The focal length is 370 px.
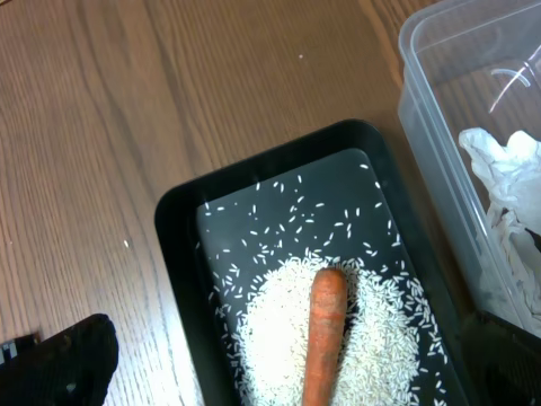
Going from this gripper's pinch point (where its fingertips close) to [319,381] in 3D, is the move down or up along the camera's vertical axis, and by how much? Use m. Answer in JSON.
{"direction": "down", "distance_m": 0.097}

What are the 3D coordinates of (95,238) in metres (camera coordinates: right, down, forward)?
(-0.162, 0.033, 0.345)

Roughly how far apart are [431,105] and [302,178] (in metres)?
0.13

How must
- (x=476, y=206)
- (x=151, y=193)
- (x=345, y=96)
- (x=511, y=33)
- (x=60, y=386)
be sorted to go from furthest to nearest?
(x=151, y=193), (x=345, y=96), (x=511, y=33), (x=476, y=206), (x=60, y=386)

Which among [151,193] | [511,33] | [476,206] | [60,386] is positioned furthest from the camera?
[151,193]

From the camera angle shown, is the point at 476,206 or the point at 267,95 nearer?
the point at 476,206

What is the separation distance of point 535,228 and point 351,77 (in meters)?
0.19

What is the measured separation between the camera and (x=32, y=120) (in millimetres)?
379

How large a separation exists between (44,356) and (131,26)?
37.6 cm

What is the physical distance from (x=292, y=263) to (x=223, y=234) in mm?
64

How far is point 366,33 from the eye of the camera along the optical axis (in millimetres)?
321

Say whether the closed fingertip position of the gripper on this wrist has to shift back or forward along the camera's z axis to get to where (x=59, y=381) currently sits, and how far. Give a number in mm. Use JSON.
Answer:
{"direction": "back", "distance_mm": 18}

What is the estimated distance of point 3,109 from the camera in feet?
1.27

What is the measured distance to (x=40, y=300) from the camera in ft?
1.14

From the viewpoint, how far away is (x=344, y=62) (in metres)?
0.32

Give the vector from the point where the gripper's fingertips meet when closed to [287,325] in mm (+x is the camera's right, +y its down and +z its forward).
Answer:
(11, 65, 199)

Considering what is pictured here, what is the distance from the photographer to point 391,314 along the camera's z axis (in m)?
0.28

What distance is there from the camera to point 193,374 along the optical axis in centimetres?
30.8

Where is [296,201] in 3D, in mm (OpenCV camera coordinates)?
(23, -1, 308)

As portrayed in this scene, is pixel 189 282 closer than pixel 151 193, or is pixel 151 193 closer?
pixel 189 282

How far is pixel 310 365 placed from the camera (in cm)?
27.0

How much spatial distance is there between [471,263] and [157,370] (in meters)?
0.27

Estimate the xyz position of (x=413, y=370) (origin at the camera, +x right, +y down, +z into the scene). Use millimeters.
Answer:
(108, 127, 271)

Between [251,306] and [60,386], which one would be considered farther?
[251,306]

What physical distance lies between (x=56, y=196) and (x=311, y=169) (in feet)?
0.81

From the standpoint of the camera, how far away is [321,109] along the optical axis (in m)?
0.32

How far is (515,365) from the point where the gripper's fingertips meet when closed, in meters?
0.05
